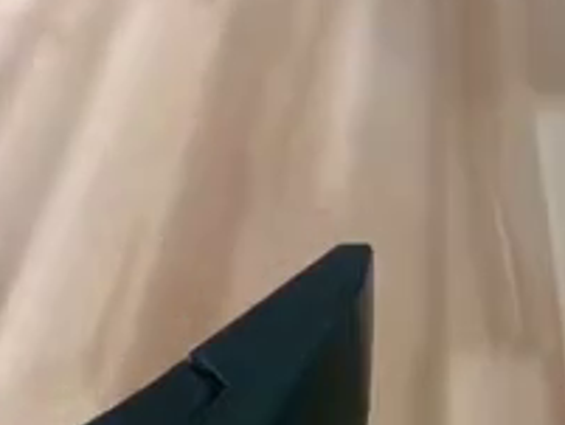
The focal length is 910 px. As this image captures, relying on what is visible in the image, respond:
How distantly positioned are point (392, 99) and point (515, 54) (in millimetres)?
72

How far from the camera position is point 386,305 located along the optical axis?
0.364 m

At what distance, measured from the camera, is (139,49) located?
510mm

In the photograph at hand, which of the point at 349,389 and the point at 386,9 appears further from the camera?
the point at 386,9

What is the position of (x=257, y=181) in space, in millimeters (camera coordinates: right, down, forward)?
(-10, -15, 425)

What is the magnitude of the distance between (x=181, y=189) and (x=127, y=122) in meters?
0.061

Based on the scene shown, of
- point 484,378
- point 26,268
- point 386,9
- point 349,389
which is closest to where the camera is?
point 349,389

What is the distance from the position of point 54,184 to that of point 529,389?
0.785ft

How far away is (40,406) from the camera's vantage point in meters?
0.360

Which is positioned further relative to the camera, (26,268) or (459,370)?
(26,268)

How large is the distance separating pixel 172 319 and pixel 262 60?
168 mm

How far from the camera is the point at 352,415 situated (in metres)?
0.090

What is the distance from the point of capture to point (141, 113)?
47.0cm

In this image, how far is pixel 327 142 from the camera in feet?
1.431

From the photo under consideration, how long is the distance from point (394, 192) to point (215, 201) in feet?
0.265

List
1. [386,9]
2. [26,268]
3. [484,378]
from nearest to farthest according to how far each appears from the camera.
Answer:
[484,378], [26,268], [386,9]

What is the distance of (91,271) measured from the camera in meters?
0.403

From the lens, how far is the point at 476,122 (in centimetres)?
43.0

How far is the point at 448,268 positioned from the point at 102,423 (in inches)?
12.35

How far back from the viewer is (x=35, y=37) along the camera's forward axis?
53.2 centimetres

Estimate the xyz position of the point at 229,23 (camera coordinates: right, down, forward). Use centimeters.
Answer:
(-2.8, -10.6, 51.6)

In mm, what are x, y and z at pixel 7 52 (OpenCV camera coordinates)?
(-147, -89, 524)

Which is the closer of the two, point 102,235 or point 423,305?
point 423,305
